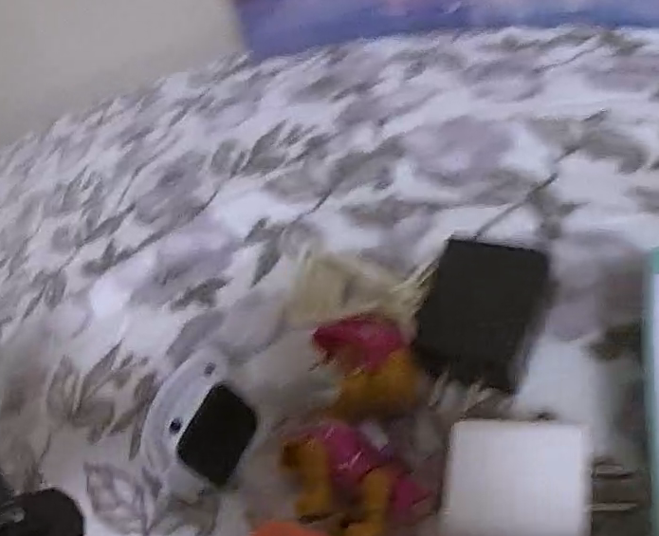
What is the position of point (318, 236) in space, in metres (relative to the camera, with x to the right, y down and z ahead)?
(-0.006, -0.016, 0.298)

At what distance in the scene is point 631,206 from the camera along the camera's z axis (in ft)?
0.78

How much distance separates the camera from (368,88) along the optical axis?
0.40 meters

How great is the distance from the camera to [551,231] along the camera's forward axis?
24.0 centimetres

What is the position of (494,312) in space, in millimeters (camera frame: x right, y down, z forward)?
(57, 15, 197)

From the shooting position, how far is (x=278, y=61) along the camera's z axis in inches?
19.31

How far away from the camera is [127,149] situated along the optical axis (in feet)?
1.62

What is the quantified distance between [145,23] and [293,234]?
0.41 m

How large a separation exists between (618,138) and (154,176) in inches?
12.59

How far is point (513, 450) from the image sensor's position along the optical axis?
0.16 meters

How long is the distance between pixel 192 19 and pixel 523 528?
1.854 feet

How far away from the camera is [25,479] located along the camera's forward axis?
11.02 inches

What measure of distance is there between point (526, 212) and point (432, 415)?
0.10 m

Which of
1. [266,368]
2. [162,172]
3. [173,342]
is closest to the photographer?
[266,368]

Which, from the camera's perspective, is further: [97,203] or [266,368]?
[97,203]

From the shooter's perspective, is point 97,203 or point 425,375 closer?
point 425,375

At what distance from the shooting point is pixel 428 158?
0.30 meters

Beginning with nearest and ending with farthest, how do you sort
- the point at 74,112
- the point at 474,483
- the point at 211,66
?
the point at 474,483
the point at 211,66
the point at 74,112

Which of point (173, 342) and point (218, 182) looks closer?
point (173, 342)

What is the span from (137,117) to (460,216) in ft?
1.29

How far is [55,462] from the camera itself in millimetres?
276

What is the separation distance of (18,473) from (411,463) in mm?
231

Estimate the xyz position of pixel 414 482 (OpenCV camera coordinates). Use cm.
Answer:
(2.7, 7.0, 18.1)
